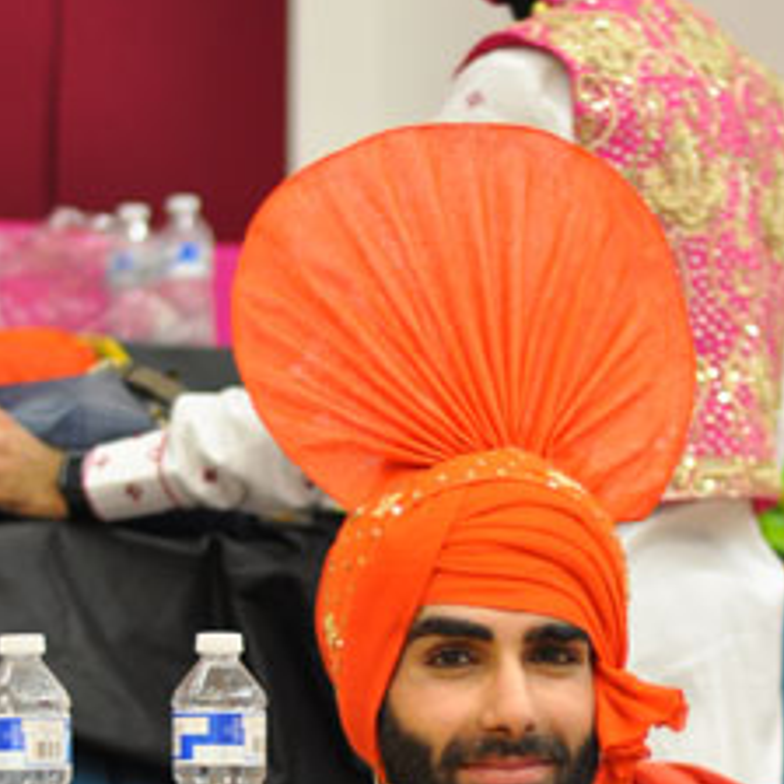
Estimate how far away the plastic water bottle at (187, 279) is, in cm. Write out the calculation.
Endpoints: (186, 193), (188, 345)
True span ≈ 24.4 cm
Apparent span = √((188 - 186)² + (345 - 193)²) = 152 px
Focal length ≈ 3020 px
Distance from the camera = focal length · true span / apparent span = 3020 · 24.4 / 152 = 484.8 cm
